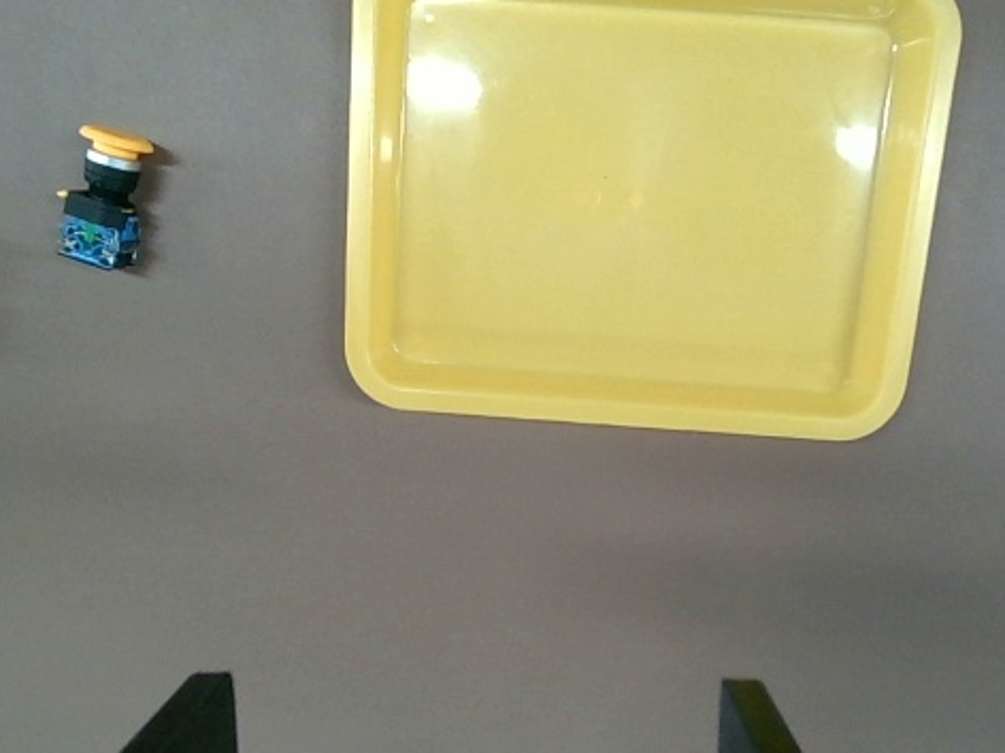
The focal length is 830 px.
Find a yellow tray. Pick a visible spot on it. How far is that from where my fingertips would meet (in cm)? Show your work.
Where the fingertips would meet: pixel (485, 696), depth ~ 16.4 cm
Yellow tray: pixel (646, 171), depth ~ 49.0 cm
Forward = object depth - fingertip depth = 49.0 - 16.4 = 32.6 cm
Right of the fingertips ~ 7.4 cm
Down from the fingertips ~ -19.4 cm
Straight-line distance = sqrt(forward**2 + right**2 + down**2) = sqrt(32.6**2 + 7.4**2 + (-19.4)**2) = 38.7 cm
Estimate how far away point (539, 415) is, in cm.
50.0
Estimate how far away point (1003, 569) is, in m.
0.53
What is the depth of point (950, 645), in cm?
54.6
